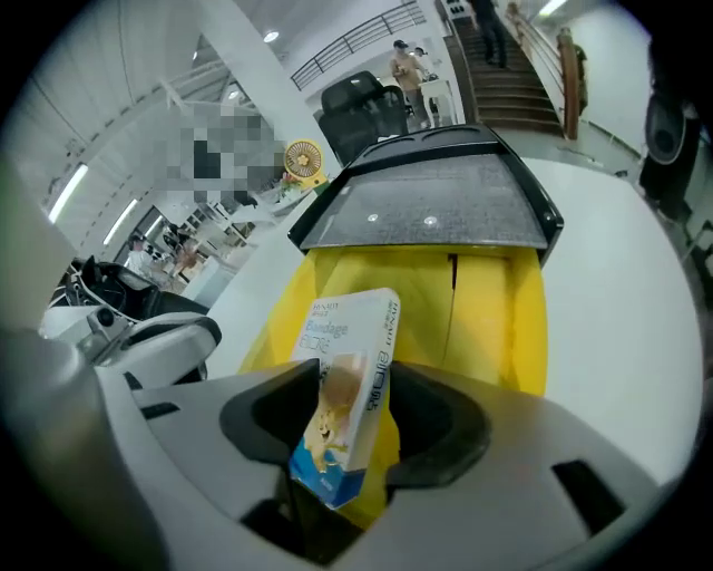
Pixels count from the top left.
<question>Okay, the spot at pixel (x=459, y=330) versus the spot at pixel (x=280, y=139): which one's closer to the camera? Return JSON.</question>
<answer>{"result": "spot at pixel (x=459, y=330)"}</answer>
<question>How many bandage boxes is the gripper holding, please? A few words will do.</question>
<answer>Just one box.</answer>
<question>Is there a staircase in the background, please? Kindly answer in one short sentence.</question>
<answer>Yes, there is a staircase in the background.</answer>
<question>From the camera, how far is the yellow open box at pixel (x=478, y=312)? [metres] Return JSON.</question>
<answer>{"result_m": 0.111}</answer>
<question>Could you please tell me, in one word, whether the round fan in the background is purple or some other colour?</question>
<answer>Yellow</answer>
